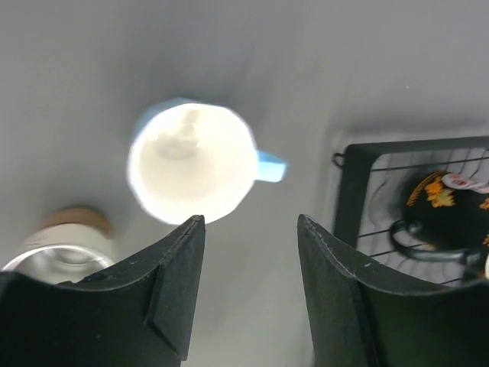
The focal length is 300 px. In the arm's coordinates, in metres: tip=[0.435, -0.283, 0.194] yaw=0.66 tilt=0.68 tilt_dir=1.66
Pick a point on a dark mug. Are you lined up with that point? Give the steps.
Dark mug: at (445, 206)
Going straight down, the gripper lands at: (214, 186)
Gap right in the picture ≈ 0.286 m
Gap up in the picture ≈ -0.073 m
Picture right, in the arm's axes = (cos(yaw), sin(yaw)) = (cos(0.66), sin(0.66)) = (0.790, 0.613)
Picture up, in the arm's axes = (-sin(yaw), cos(yaw)) = (-0.613, 0.790)
Move = gap right × picture right + gap up × picture up = 0.286 × (0.790, 0.613) + (-0.073) × (-0.613, 0.790) = (0.271, 0.118) m
Goal = tip + move = (0.435, -0.283) + (0.271, 0.118) = (0.706, -0.165) m
Length of the move = √(0.271² + 0.118²) = 0.296 m
Lined up (within 0.02 m)? 0.296 ≥ 0.02, so no
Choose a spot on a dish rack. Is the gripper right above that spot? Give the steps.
Dish rack: at (377, 208)
Going straight down, the gripper lands at: (214, 186)
Gap right in the picture ≈ 0.245 m
Gap up in the picture ≈ -0.092 m
Picture right, in the arm's axes = (cos(yaw), sin(yaw)) = (cos(0.66), sin(0.66)) = (0.790, 0.613)
Picture up, in the arm's axes = (-sin(yaw), cos(yaw)) = (-0.613, 0.790)
Move = gap right × picture right + gap up × picture up = 0.245 × (0.790, 0.613) + (-0.092) × (-0.613, 0.790) = (0.250, 0.078) m
Goal = tip + move = (0.435, -0.283) + (0.250, 0.078) = (0.685, -0.205) m
Length of the move = √(0.250² + 0.078²) = 0.262 m
Lined up (within 0.02 m)? 0.262 ≥ 0.02, so no
